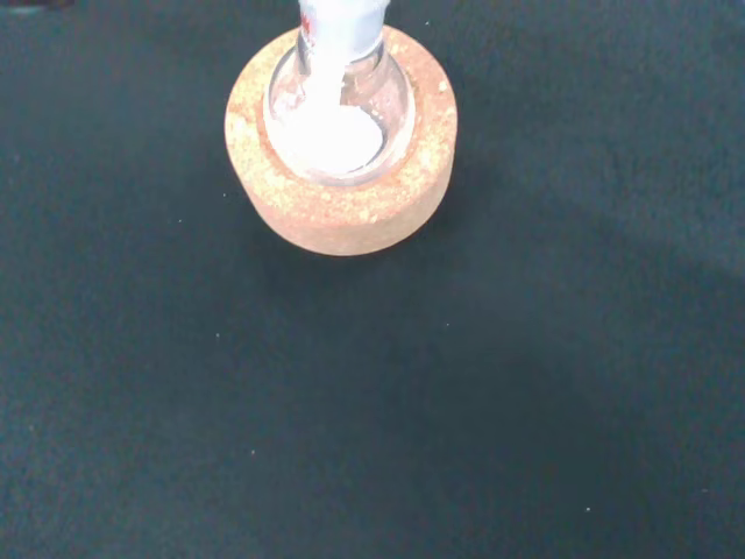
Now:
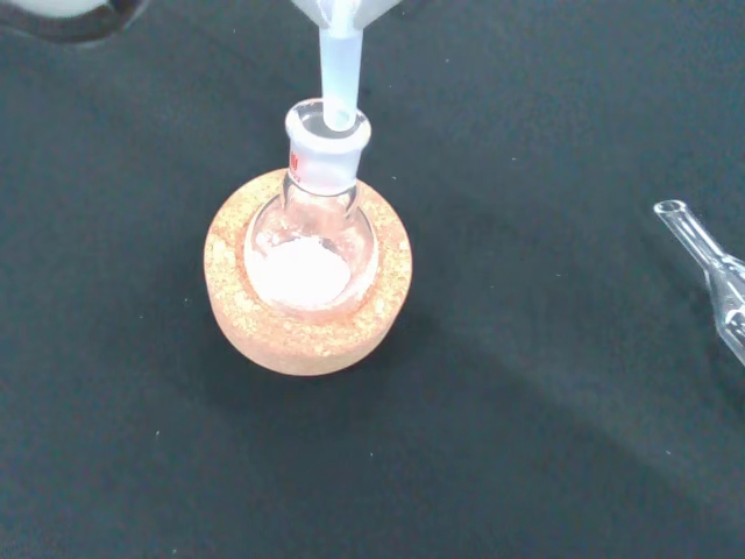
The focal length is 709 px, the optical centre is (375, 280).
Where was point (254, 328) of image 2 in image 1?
[290, 204]
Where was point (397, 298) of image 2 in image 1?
[444, 146]
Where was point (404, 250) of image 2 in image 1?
[445, 91]
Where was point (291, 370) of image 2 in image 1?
[344, 250]
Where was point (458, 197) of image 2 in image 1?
[505, 31]
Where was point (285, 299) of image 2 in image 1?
[319, 167]
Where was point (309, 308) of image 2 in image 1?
[346, 172]
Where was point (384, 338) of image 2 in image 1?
[442, 199]
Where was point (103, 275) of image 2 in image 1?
[135, 183]
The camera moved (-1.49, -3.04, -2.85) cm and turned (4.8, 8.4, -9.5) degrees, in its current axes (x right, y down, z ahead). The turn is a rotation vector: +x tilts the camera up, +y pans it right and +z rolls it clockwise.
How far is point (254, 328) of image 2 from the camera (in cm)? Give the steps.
Match in image 1: (290, 204)
Lens distortion: small
With the camera's turn undone = (290, 204) rotated by (-4.8, -8.4, 9.5) degrees = (192, 240)
Parallax in y = 240 − 328 = -88 px
Pixels from centre = 240 − 280 = -40 px
Depth = (focal length × move down − pixels from centre × move ahead) ÷ parallax = (709 × (-3.04) − (-40) × (-2.85)) ÷ (-88) = (-2155.36 − 114) ÷ (-88) = -2269.36 ÷ (-88) = 25.8 cm
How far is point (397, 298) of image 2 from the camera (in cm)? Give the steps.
Match in image 1: (444, 146)
Lens distortion: small
With the camera's turn undone = (444, 146) rotated by (-4.8, -8.4, 9.5) degrees = (356, 212)
Parallax in y = 212 − 298 = -86 px
Pixels from centre = 212 − 280 = -68 px
Depth = (focal length × move down − pixels from centre × move ahead) ÷ parallax = (709 × (-3.04) − (-68) × (-2.85)) ÷ (-86) = (-2155.36 − 193.8) ÷ (-86) = -2349.16 ÷ (-86) = 27.3 cm
